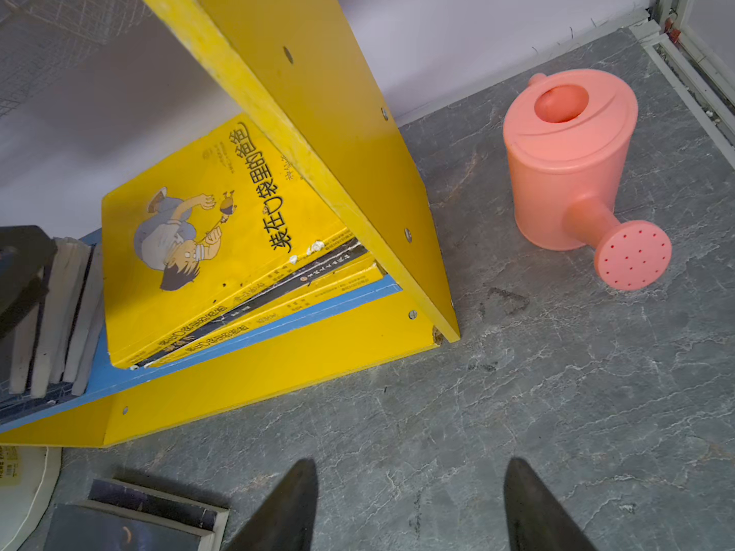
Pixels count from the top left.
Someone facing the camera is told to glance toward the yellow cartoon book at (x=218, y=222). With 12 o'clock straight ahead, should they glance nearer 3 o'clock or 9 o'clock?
3 o'clock

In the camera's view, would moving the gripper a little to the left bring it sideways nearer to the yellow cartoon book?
yes

